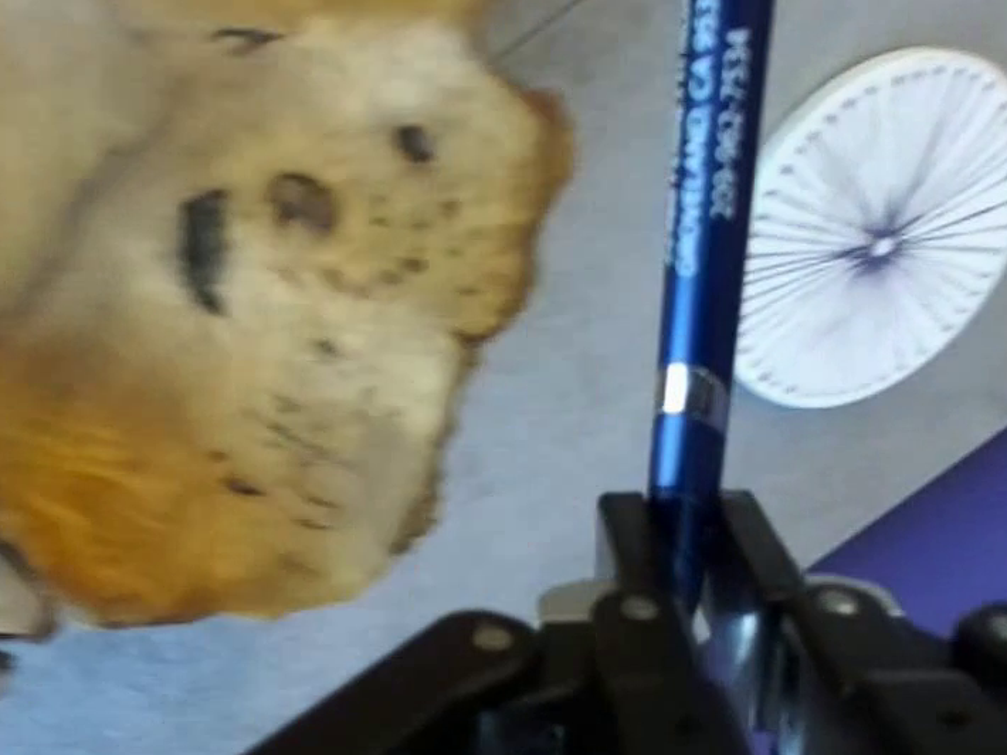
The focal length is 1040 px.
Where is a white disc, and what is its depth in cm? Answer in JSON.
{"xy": [895, 186], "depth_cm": 28.9}
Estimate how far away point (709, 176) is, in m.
0.132
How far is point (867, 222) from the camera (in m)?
0.292
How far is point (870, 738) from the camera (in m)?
0.100
